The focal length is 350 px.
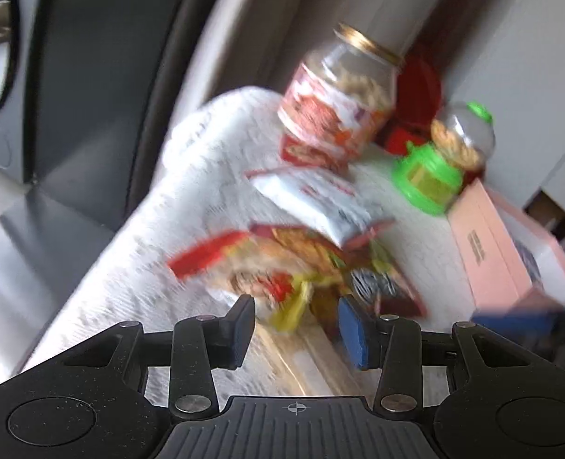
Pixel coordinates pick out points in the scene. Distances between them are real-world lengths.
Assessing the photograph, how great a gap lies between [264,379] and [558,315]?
19.6cm

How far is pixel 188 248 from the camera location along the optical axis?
21.1cm

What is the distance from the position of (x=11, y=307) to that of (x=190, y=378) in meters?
0.771

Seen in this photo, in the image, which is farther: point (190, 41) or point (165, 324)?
point (190, 41)

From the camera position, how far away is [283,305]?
0.571 feet

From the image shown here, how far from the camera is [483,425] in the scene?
0.048m

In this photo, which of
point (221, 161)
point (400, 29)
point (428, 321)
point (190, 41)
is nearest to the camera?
point (428, 321)

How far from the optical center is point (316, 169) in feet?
1.023

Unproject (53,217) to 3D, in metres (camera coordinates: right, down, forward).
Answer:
(-0.601, -0.027, 0.774)

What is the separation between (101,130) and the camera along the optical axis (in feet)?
2.129

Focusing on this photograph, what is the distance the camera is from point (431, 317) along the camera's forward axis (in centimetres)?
26.7

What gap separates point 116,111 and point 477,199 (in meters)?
0.652

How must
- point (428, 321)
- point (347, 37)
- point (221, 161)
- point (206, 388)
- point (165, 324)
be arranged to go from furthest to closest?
point (347, 37) > point (221, 161) > point (428, 321) > point (165, 324) > point (206, 388)

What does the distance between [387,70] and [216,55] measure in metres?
0.305

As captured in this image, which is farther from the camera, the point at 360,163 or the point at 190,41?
the point at 190,41

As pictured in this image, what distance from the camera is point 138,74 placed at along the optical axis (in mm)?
564

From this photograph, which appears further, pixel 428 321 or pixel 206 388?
pixel 428 321

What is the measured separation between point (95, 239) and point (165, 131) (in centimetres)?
35.0

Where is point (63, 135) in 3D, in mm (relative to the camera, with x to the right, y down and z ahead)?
(-515, -215, 678)

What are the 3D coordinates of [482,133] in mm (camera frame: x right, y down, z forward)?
(238, -113, 357)

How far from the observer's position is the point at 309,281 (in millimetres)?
189

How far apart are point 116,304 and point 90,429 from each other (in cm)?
12.6

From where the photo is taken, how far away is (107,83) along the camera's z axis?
1.919 feet
